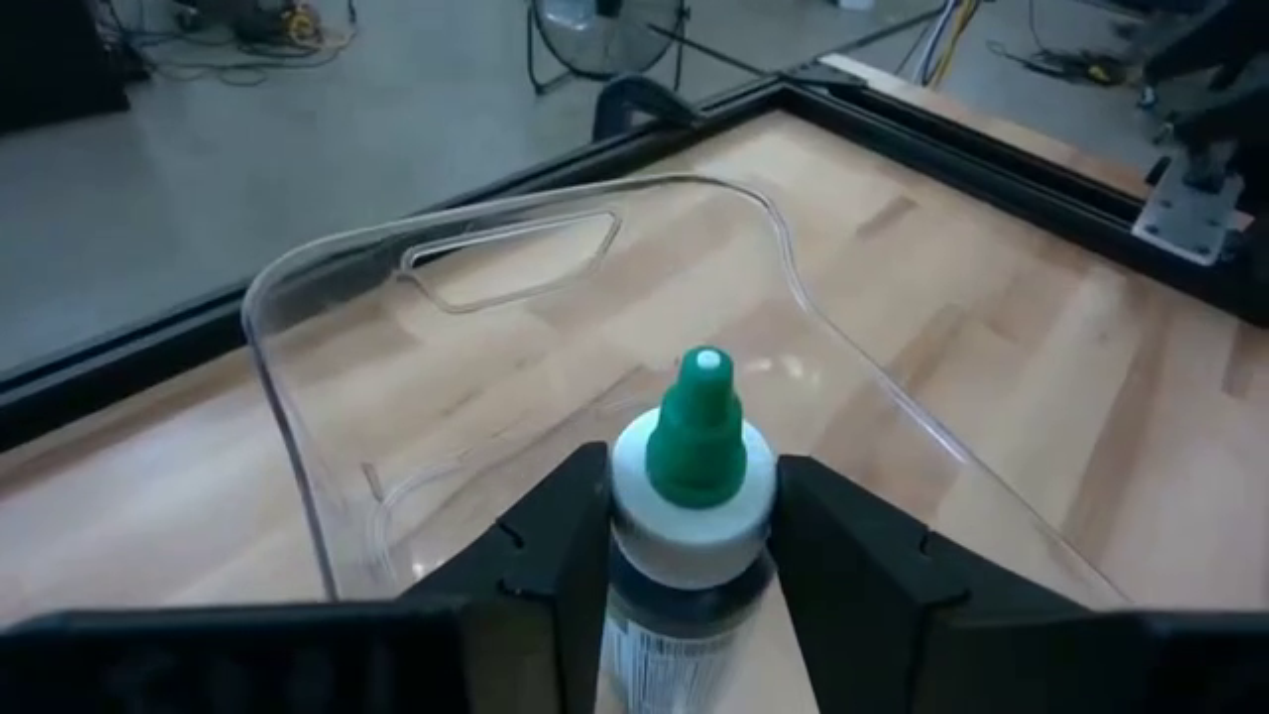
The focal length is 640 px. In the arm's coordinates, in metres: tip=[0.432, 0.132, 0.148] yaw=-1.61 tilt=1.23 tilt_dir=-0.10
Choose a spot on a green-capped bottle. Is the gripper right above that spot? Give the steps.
Green-capped bottle: at (691, 520)
Where the gripper would land: (699, 475)
Offset right in the image ≈ -0.003 m
Offset up in the image ≈ -0.011 m
Image right, in the arm's axes = (cos(yaw), sin(yaw)) = (cos(-1.61), sin(-1.61)) = (-0.039, -0.999)
Image up, in the arm's axes = (-sin(yaw), cos(yaw)) = (0.999, -0.039)
Move = offset right · image right + offset up · image up = -0.003 · (-0.039, -0.999) + (-0.011) · (0.999, -0.039) = (-0.011, 0.003) m
Target = tip + move = (0.432, 0.132) + (-0.011, 0.003) = (0.421, 0.135) m
Distance to move = √((-0.011)² + 0.003²) = 0.011 m
Lined up (within 0.02 m)? 0.011 < 0.02, so yes
